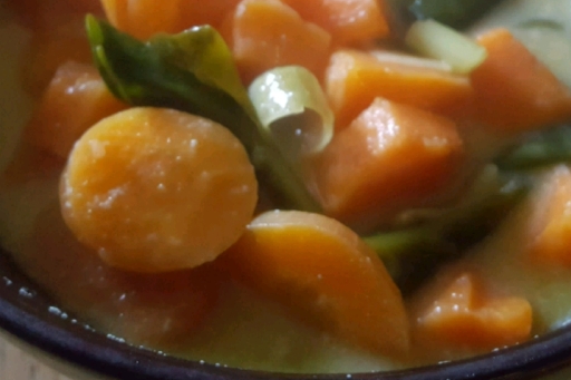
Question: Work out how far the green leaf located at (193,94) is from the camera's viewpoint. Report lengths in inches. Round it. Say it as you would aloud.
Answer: Eight inches.

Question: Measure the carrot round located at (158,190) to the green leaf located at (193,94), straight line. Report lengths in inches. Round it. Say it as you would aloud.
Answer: One inch.

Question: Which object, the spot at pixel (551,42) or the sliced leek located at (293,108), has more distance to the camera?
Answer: The spot at pixel (551,42).

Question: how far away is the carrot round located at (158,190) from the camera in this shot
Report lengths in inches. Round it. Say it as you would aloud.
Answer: Seven inches.

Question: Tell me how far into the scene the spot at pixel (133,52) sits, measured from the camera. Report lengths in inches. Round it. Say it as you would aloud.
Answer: Eight inches.

